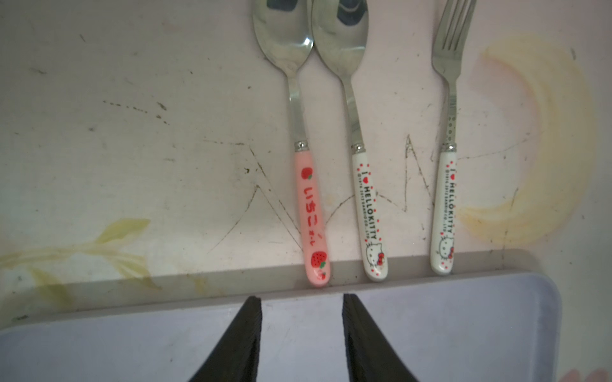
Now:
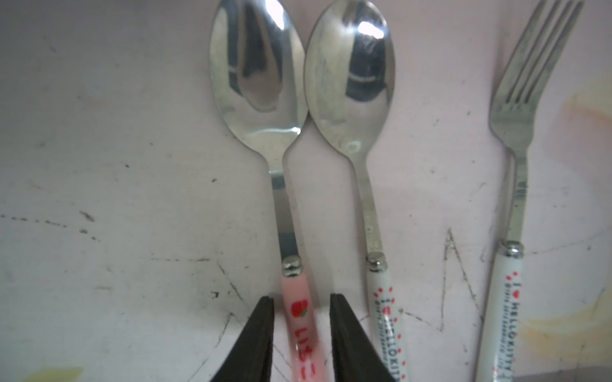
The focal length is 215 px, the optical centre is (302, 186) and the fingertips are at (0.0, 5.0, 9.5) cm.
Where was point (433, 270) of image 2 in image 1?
[398, 164]
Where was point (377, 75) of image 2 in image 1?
[359, 4]
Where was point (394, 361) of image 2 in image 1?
[371, 218]
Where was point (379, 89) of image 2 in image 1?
[360, 16]
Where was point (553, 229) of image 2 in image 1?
[478, 140]
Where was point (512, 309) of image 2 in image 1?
[450, 187]
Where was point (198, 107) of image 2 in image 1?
[241, 36]
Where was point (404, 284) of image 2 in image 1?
[378, 173]
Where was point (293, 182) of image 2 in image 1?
[302, 92]
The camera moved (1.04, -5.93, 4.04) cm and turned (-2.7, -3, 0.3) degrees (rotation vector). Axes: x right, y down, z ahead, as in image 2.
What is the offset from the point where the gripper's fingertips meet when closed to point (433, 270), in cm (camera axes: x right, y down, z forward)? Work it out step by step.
In image 1: (398, 164)
Lens distortion: small
With the camera's turn undone = (398, 164) rotated by (2.7, 3, -0.3) degrees = (412, 152)
Shift in y = 152 - 270 = -118 px
Pixels from centre = 152 - 186 = -34 px
Depth = (focal length × move down - pixels from centre × move ahead) / shift = (215 × (-5.93) - (-34) × 4.04) / (-118) = (-1274.95 - (-137.36)) / (-118) = -1137.59 / (-118) = 9.6 cm
Right of the camera ≈ 5.9 cm
Down from the camera ≈ 3.5 cm
From the fingertips = (right, down, depth) - fingertips = (5.9, 3.5, 9.6) - (0.0, 5.0, 9.5) = (5.9, -1.5, 0.1) cm
Between the fingers? no
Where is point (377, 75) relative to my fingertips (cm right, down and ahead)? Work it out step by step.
In image 1: (359, 4)
Lens distortion: small, but non-square pixels can throw off triangulation
Estimated depth ≈ 7.8 cm
Right of the camera ≈ 2.7 cm
Down from the camera ≈ -3.8 cm
From the fingertips = (right, down, depth) - fingertips = (2.7, -3.8, 7.8) - (0.0, 5.0, 9.5) = (2.7, -8.8, -1.7) cm
Between the fingers? no
